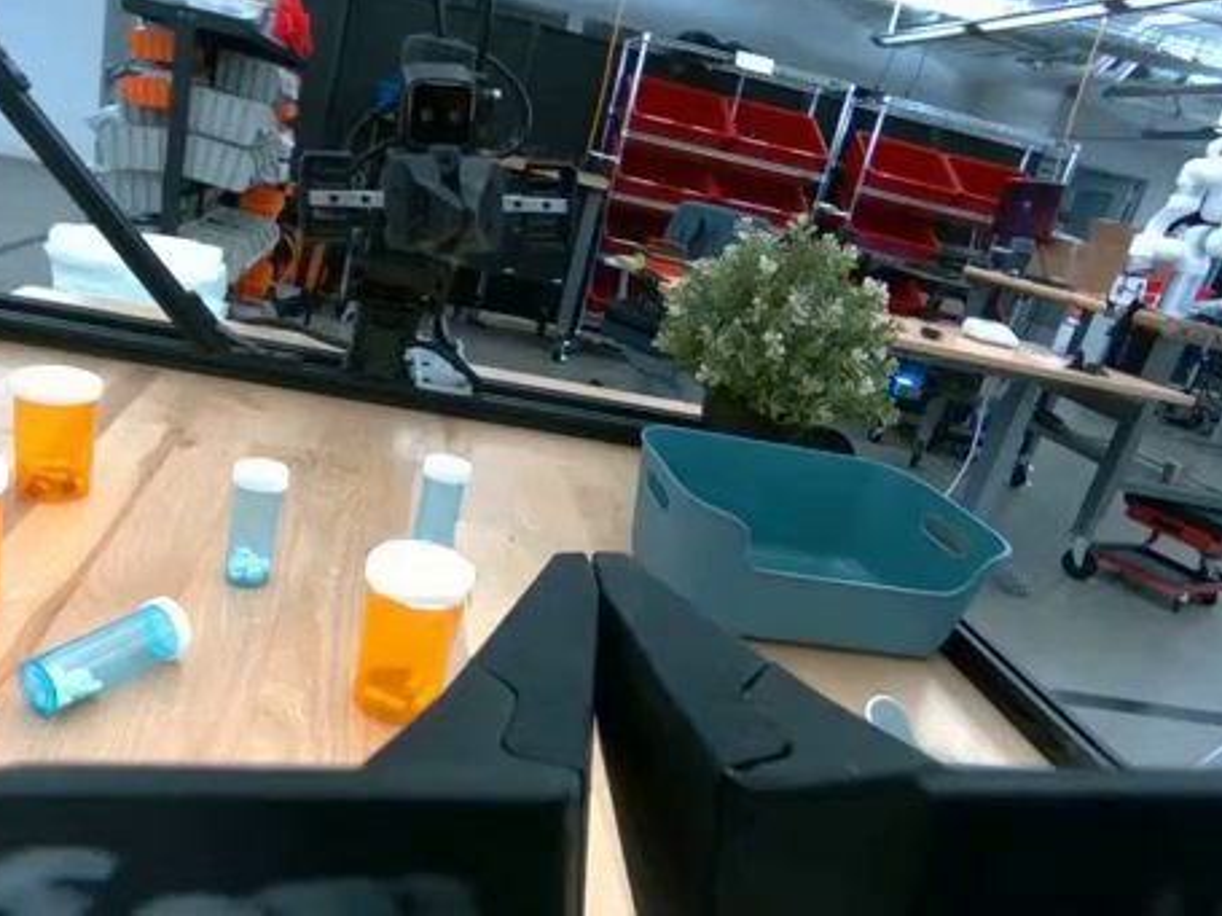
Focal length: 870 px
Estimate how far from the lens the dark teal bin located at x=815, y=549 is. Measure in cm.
~61.0 centimeters

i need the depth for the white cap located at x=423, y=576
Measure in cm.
~35.4 centimeters

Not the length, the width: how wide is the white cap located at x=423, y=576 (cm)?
~4.4 centimeters

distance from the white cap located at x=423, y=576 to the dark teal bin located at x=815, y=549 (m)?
~0.360 meters

